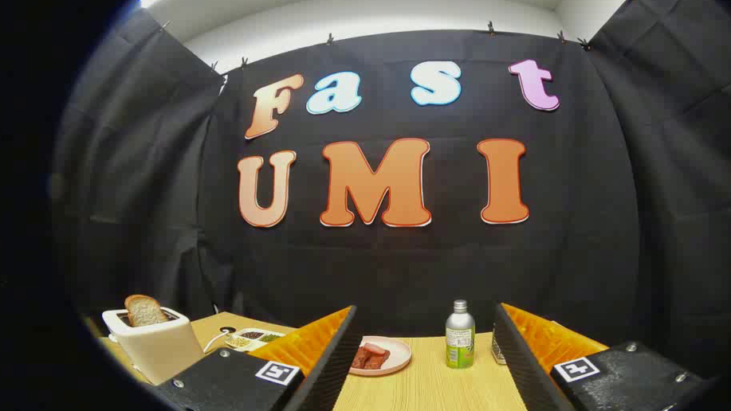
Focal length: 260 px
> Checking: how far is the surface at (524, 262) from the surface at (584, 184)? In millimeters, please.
~404 mm.
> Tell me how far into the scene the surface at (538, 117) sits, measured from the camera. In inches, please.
~30.5 in.
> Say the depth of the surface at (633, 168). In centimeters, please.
~60.2 cm.
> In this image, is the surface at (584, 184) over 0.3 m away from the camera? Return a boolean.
True
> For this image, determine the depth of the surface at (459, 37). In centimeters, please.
~94.6 cm.
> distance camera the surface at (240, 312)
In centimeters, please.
~104.2 cm.
